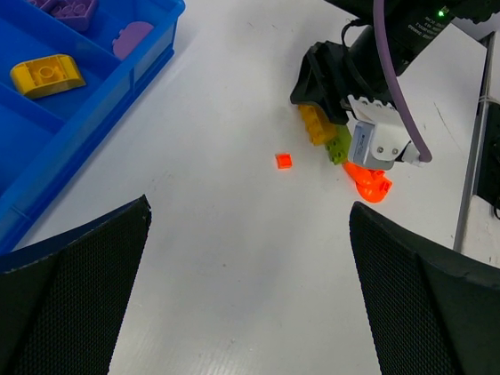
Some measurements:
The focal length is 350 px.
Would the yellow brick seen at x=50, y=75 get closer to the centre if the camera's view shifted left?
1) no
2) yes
2
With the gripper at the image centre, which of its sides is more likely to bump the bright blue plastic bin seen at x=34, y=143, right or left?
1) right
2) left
2
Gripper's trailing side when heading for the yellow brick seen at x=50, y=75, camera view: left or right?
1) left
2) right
2
